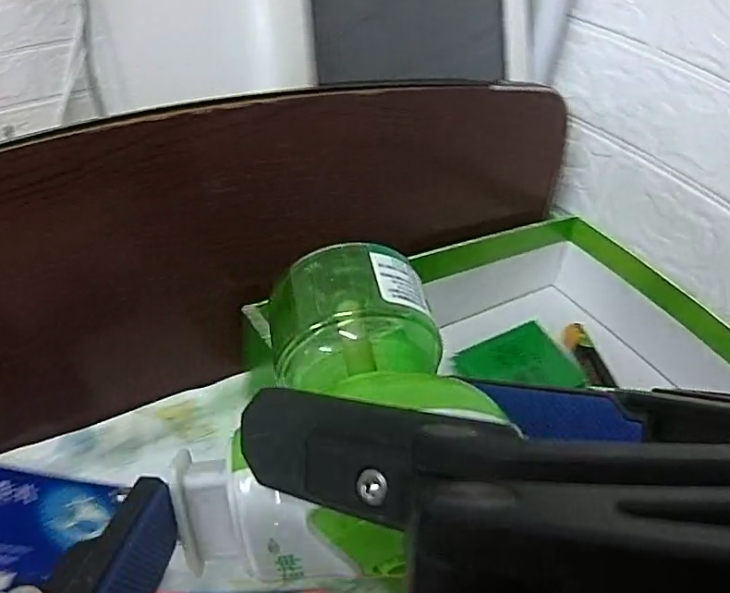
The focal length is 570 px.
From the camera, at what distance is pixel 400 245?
323 mm

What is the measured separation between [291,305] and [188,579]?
15.7 centimetres

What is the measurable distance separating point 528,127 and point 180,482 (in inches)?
12.02

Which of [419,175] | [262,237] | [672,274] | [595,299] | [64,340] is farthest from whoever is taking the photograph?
[595,299]

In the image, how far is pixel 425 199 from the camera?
31.6cm

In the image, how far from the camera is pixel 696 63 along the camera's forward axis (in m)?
0.295

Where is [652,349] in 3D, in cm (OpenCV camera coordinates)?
(21.0, 3.5, 37.4)

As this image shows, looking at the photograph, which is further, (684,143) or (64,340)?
(684,143)

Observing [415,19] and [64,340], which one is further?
[415,19]

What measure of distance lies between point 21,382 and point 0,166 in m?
0.100

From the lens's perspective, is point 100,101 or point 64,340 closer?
point 64,340

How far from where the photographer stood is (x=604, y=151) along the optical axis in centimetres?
37.3

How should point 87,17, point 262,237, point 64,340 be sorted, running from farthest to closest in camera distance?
point 87,17
point 262,237
point 64,340

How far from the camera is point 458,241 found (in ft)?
1.160

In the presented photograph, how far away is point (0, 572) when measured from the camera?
151 mm

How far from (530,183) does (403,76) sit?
0.380 ft

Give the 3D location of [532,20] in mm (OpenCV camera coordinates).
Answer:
(121, -200, 362)

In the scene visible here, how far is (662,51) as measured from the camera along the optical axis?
31.2cm

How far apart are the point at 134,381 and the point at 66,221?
0.305ft

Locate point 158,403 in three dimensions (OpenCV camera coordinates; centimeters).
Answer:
(-10.5, 5.3, 27.1)

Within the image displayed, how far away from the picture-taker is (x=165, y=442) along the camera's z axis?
0.887ft

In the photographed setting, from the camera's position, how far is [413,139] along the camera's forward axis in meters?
0.286

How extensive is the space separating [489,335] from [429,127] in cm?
15.8
